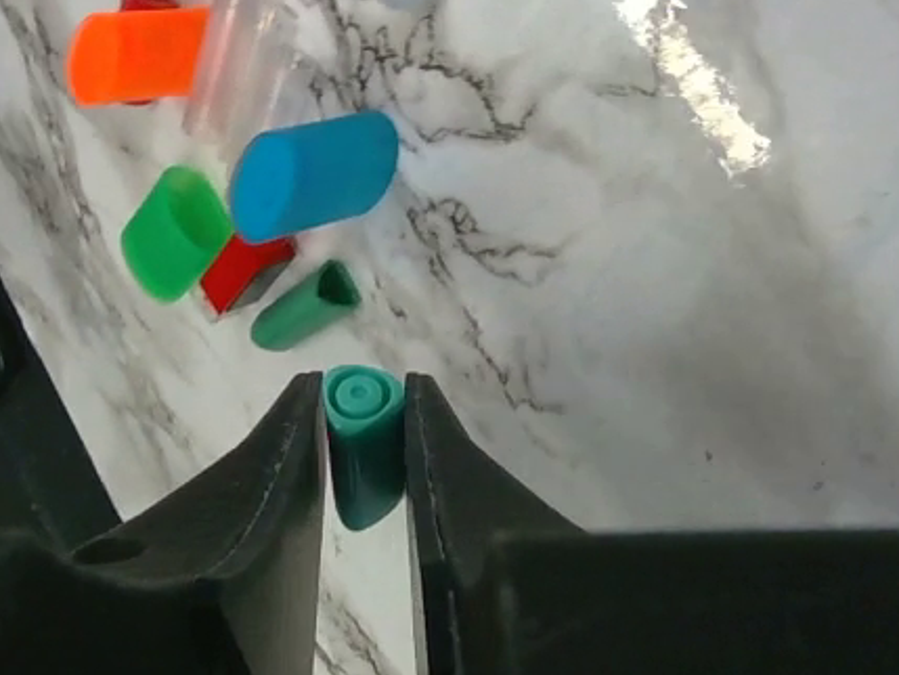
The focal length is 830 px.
[INFO] the blue cap at (302, 177) lateral position vs fingertips: left 1.2cm
[INFO] remaining stroke from fingertips to the blue cap at (302, 177): 3.4cm
[INFO] the green cap at (177, 233) left-right offset from the jaws: left 4.9cm
